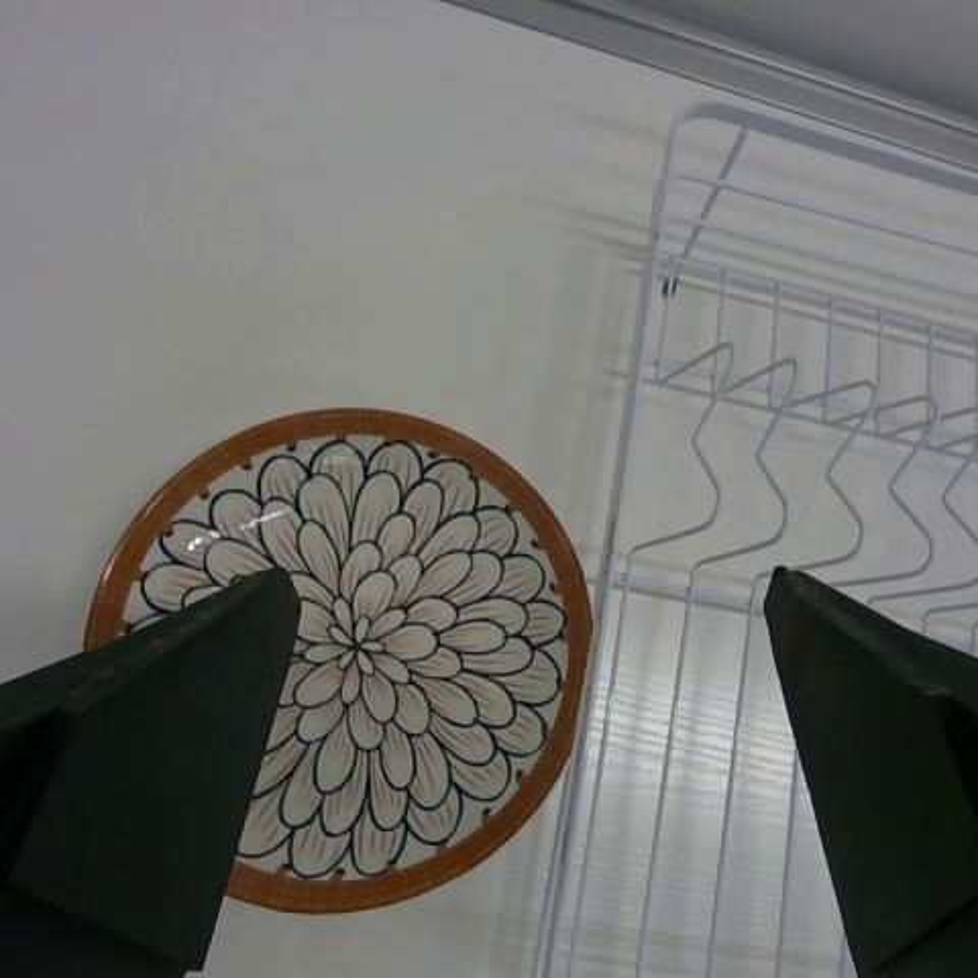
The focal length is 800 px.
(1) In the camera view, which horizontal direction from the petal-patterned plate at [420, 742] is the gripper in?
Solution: right
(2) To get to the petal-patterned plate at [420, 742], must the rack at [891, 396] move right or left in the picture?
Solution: left
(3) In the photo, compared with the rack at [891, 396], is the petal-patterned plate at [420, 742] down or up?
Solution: down
